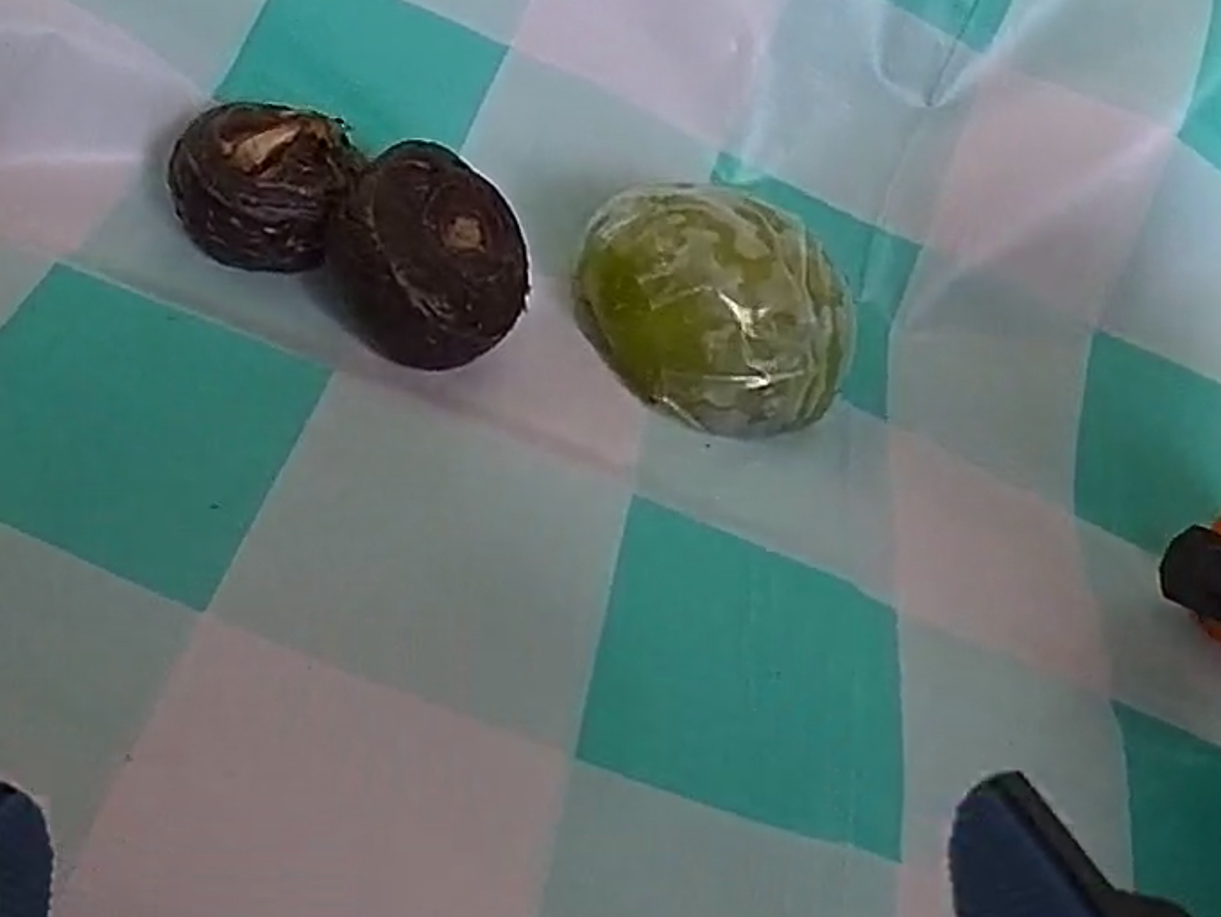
If you widened the canvas to add room next to the dark wrinkled fruit at (423, 239) on the side away from the green fruit at (711, 303), which edge would you extend, right or left?
Answer: left
With image x growing to the right, if the target is the dark wrinkled fruit at (423, 239) and the gripper is at the green fruit at (711, 303), is the error (target x minus gripper x) positive or negative?
Answer: negative
